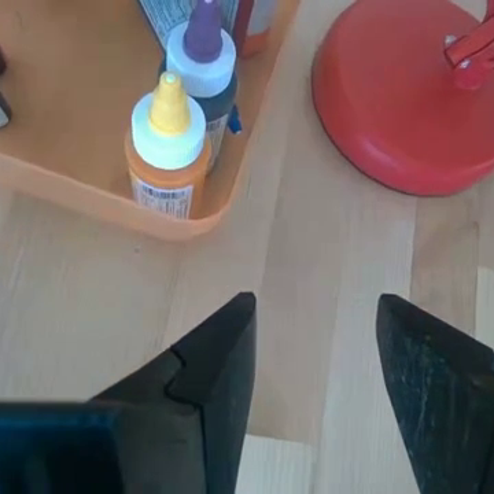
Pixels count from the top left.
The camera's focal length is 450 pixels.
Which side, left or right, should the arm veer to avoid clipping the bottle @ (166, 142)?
Right.
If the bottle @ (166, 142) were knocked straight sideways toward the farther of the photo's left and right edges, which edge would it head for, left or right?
Right.
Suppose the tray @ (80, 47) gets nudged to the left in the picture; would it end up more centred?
No.
